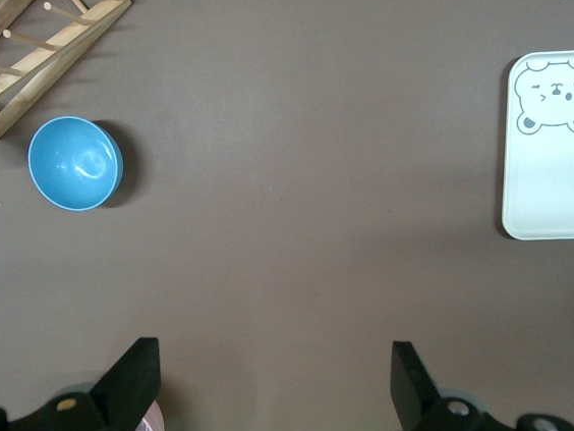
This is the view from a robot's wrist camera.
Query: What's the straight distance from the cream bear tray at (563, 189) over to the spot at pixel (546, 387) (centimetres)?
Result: 32.2 cm
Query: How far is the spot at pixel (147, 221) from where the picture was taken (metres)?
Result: 0.635 m
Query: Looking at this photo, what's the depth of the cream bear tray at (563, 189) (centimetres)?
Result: 56.3 cm
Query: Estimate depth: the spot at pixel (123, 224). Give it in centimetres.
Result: 64.0 cm
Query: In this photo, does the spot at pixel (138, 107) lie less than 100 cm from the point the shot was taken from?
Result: yes
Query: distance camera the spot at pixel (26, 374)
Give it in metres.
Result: 0.705 m
